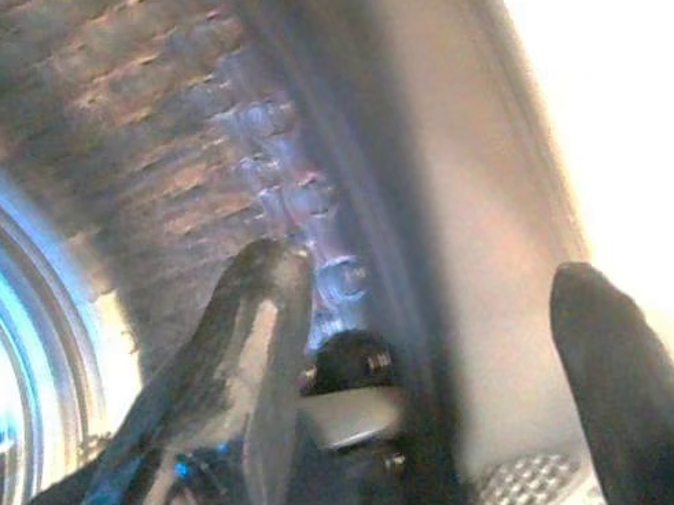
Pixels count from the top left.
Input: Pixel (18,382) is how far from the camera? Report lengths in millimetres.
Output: 546 mm
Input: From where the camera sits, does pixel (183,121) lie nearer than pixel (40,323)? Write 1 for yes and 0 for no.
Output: 1
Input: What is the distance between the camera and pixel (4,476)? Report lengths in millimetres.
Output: 560 mm
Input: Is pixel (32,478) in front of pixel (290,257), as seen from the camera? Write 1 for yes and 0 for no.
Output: 0
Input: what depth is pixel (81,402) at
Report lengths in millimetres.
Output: 557 mm
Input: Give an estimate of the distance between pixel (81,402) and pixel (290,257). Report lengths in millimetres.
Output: 543 mm
